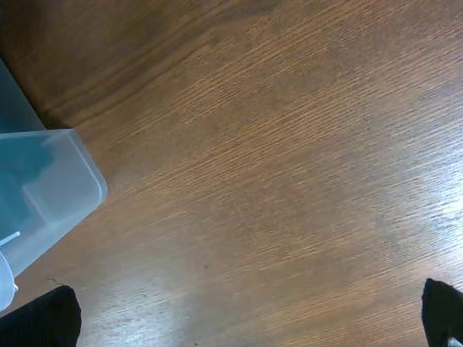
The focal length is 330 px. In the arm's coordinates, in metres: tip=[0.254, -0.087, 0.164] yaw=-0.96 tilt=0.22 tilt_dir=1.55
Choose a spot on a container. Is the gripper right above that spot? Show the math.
Container: at (8, 183)
Where the gripper would land: (278, 162)
Offset right in the image ≈ -0.192 m
Offset up in the image ≈ -0.011 m
Image right, in the arm's axes = (cos(yaw), sin(yaw)) = (cos(-0.96), sin(-0.96)) = (0.574, -0.819)
Image up, in the arm's axes = (-sin(yaw), cos(yaw)) = (0.819, 0.574)
Move = offset right * image right + offset up * image up = -0.192 * (0.574, -0.819) + (-0.011) * (0.819, 0.574) = (-0.119, 0.151) m
Goal = tip + move = (0.254, -0.087) + (-0.119, 0.151) = (0.135, 0.064) m
Length of the move = sqrt((-0.119)^2 + 0.151^2) = 0.192 m
Lined up (within 0.02 m)? 0.192 >= 0.02, so no
